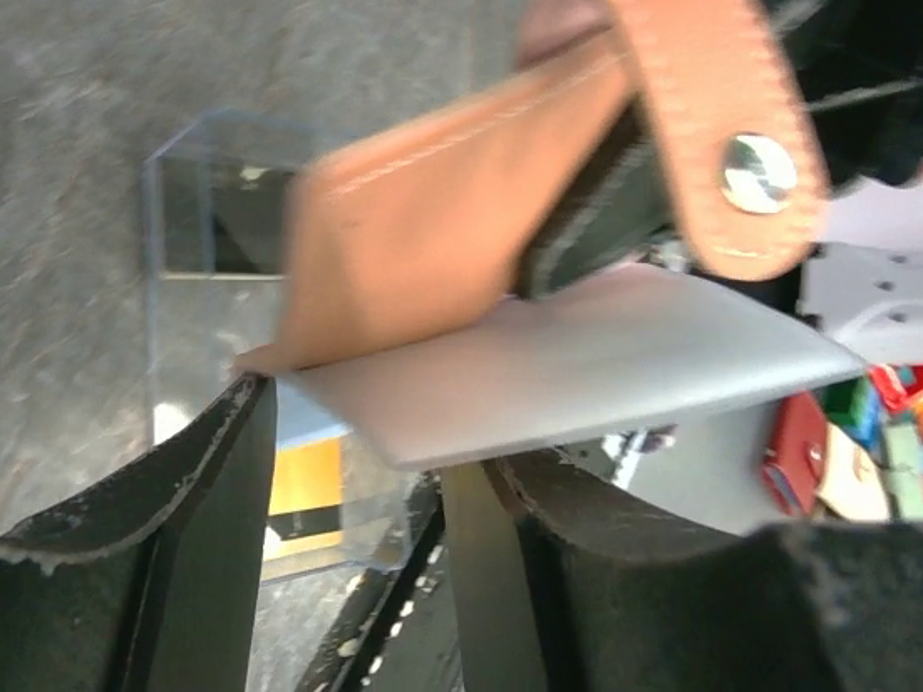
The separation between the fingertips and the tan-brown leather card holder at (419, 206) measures 51 millimetres.
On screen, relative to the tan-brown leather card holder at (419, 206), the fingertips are lower.
